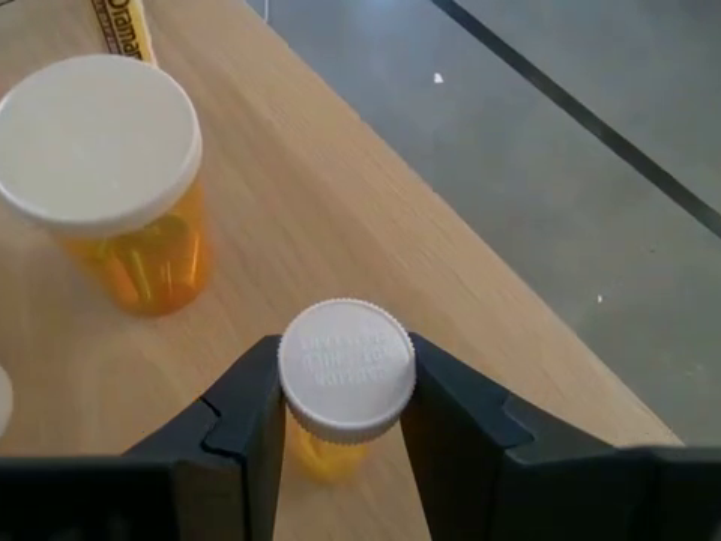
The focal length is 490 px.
Is the white ribbed cap seen at (347, 368) more than 5 cm wide, edge to edge?
a. No
b. Yes
a
From where this photo was taken, how far away is the white ribbed cap seen at (347, 368)?
a. 17 cm
b. 9 cm
b
